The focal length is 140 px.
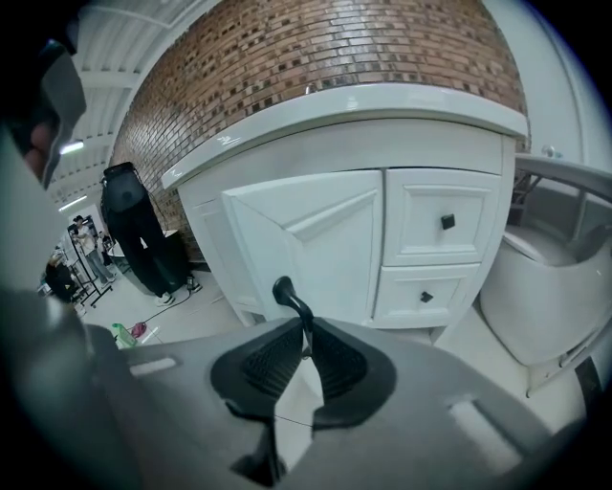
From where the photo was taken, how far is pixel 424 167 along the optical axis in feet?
0.70

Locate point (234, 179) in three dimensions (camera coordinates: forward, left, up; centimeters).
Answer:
(32.8, 18.5, 16.8)

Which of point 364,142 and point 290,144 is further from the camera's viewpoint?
point 290,144

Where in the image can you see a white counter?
(362, 104)

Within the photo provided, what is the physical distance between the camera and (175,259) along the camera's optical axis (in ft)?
3.73

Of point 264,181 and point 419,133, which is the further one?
point 264,181

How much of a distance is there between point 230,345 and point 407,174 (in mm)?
339

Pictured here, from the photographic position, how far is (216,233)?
43.9 cm

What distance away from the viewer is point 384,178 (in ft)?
0.81

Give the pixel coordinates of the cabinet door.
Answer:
(312, 238)

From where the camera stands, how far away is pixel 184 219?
1142 millimetres

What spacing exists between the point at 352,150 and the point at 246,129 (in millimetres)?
210

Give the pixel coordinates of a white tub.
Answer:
[545,278]

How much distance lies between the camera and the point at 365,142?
0.730 ft

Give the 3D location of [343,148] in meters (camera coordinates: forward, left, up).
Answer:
(0.239, -0.068, 0.182)

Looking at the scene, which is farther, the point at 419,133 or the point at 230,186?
the point at 230,186

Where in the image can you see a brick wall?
(316, 48)

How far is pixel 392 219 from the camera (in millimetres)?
277

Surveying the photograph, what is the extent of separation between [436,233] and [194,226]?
2.395 ft

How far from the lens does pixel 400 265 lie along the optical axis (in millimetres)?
321

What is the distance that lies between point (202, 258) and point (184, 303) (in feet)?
1.69
